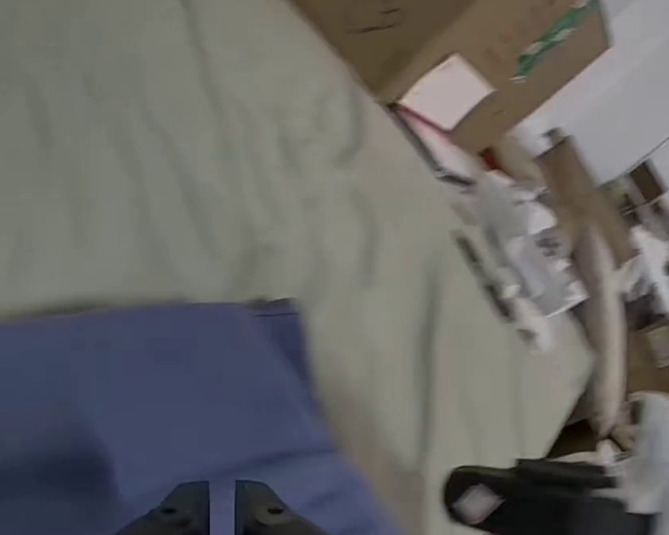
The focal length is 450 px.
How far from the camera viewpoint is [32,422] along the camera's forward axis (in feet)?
0.449

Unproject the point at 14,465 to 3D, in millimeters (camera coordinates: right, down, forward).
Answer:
(-113, 73, 124)

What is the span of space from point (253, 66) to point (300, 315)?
0.346 m

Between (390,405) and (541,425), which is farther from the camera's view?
(541,425)

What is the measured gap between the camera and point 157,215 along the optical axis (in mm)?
262

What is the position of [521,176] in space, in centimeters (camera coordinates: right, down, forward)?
(52.7, -25.3, 119.9)

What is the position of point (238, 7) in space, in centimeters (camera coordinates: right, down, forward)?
(-12.3, -39.1, 59.6)

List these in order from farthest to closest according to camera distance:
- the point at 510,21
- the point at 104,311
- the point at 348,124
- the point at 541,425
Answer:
1. the point at 510,21
2. the point at 348,124
3. the point at 541,425
4. the point at 104,311

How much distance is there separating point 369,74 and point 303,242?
550 mm

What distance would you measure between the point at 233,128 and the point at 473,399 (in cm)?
33.3

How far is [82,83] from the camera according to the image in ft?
0.914

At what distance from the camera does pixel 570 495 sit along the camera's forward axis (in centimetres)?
19.3

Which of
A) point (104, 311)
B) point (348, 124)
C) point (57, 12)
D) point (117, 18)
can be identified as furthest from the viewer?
point (348, 124)

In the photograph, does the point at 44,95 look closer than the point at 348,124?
Yes

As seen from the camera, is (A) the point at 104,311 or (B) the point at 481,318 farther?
(B) the point at 481,318

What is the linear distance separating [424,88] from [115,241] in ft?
2.358

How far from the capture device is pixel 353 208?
0.448m

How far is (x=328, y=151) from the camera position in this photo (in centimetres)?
48.5

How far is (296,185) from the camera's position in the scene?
1.305ft

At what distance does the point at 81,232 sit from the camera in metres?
0.216

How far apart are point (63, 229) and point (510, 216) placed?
0.757 m

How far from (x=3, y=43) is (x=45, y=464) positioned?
30.2cm

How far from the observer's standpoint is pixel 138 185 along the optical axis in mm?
265
